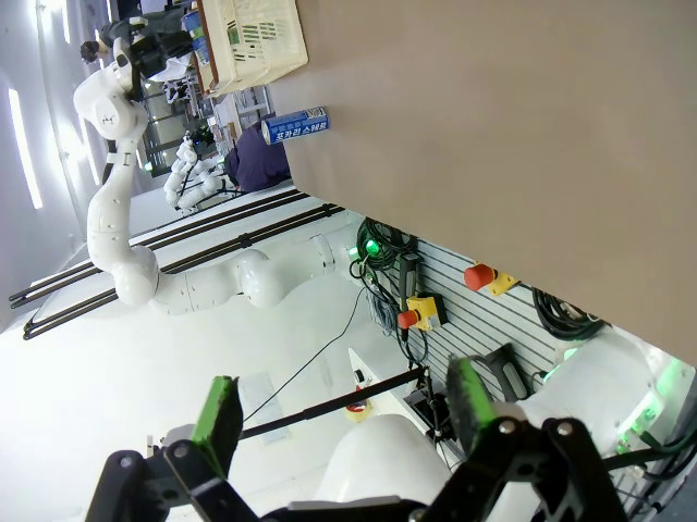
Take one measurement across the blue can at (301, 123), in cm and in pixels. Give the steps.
Physical span ≈ 13.7 cm
Opposite edges: (264, 133), (328, 116)
Apparent span = sqrt((328 - 264)^2 + (133 - 116)^2) = 66 px
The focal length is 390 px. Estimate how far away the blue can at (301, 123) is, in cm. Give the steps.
Depth = focal length * physical span / apparent span = 390 * 13.7 / 66 = 81.0 cm
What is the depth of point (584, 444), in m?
0.085
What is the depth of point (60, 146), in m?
3.271
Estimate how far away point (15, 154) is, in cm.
232.4
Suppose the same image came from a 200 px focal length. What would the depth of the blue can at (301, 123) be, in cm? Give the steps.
Depth = focal length * physical span / apparent span = 200 * 13.7 / 66 = 41.5 cm
